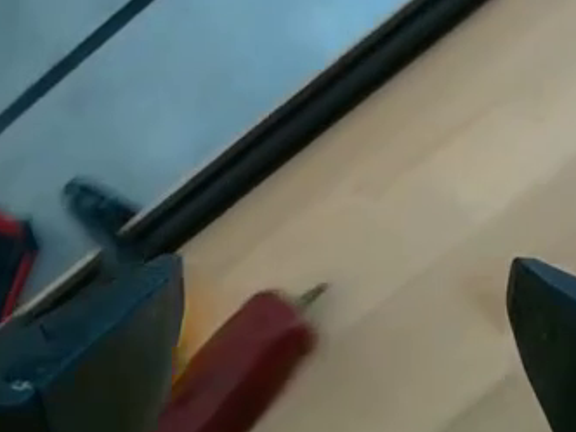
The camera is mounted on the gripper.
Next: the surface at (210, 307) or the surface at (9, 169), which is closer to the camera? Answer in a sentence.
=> When the surface at (210, 307) and the surface at (9, 169) are compared by distance to the camera, the closer is the surface at (210, 307).
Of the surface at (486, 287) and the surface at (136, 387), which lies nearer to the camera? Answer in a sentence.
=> Of the surface at (486, 287) and the surface at (136, 387), the one in front from the camera's view is the surface at (136, 387).
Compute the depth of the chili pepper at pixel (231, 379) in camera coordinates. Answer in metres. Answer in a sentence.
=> The depth at the chili pepper at pixel (231, 379) is 0.257 m.
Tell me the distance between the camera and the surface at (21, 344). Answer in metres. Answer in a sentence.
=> From the viewpoint of this photo, the surface at (21, 344) is 0.073 m away.
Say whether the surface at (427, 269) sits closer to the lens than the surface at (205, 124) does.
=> yes
